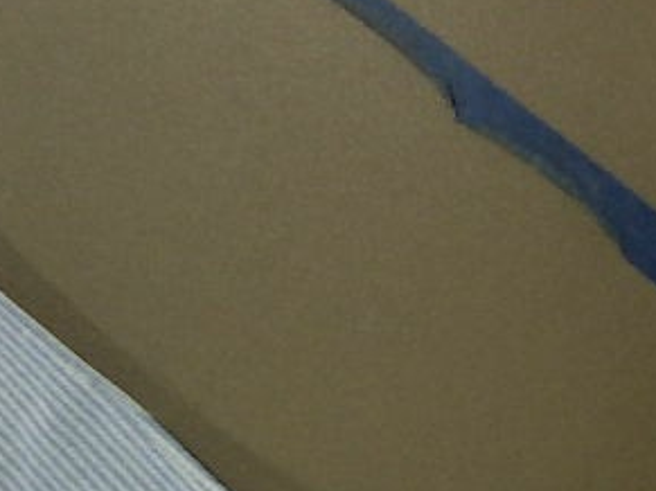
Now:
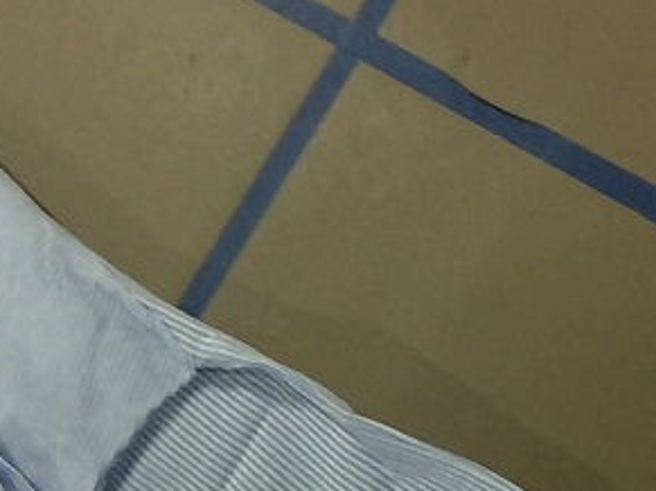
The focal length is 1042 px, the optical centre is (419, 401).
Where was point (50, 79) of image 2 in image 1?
out of view
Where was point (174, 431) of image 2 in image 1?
out of view
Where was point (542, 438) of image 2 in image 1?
out of view
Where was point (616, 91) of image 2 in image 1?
out of view
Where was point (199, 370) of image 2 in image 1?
out of view
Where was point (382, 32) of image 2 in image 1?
out of view
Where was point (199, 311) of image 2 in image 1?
out of view
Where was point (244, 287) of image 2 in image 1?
out of view
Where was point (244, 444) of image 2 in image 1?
out of view
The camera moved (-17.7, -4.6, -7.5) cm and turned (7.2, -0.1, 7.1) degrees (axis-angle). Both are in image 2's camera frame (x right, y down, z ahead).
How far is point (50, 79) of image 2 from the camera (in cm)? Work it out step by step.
In image 1: out of view, so can't triangulate
Depth by eye ~ 38.7 cm
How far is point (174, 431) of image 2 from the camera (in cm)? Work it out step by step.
In image 1: out of view, so can't triangulate
Depth by eye ~ 34.7 cm
